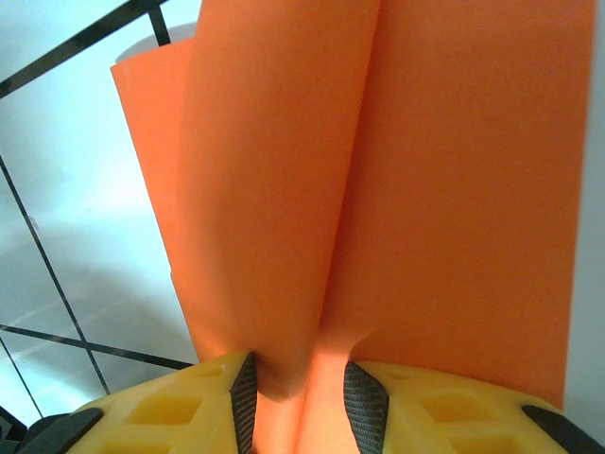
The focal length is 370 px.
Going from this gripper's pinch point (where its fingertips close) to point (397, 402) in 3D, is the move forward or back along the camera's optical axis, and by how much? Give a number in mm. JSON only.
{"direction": "back", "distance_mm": 27}

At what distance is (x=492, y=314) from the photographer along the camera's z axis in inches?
2.56

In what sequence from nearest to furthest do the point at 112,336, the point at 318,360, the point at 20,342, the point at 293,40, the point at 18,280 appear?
the point at 293,40
the point at 318,360
the point at 112,336
the point at 18,280
the point at 20,342

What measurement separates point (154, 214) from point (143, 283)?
0.03 m

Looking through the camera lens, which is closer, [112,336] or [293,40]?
[293,40]

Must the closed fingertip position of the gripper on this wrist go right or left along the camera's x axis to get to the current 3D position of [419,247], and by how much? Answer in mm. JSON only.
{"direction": "right", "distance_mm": 19}

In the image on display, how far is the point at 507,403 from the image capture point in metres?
0.06

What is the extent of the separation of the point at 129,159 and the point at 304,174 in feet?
0.16

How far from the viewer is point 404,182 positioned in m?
0.06

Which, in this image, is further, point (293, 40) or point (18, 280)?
point (18, 280)

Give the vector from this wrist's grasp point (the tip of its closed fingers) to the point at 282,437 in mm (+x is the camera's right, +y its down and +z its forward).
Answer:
(-8, 22, 9)

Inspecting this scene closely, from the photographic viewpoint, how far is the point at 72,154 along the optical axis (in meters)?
0.10

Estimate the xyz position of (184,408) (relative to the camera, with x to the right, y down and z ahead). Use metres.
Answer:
(-0.023, 0.034, 0.071)

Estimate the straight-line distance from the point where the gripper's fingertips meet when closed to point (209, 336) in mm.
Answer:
28

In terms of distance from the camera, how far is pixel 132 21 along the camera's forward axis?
7.6 cm

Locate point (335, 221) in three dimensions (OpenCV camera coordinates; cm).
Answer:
(0.6, -0.2, 7.2)

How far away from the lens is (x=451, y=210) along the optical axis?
2.45 inches

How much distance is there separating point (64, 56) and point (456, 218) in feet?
0.32

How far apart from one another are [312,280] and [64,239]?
0.309 ft

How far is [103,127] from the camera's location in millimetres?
93

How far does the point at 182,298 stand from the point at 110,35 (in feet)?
0.21

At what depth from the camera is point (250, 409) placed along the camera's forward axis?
9.3cm

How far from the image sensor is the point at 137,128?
0.09 metres

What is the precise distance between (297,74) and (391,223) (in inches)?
1.21

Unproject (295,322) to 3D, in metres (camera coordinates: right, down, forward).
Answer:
(-0.002, 0.020, 0.084)

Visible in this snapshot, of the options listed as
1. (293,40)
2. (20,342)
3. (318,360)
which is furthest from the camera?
(20,342)

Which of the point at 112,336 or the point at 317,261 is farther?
the point at 112,336
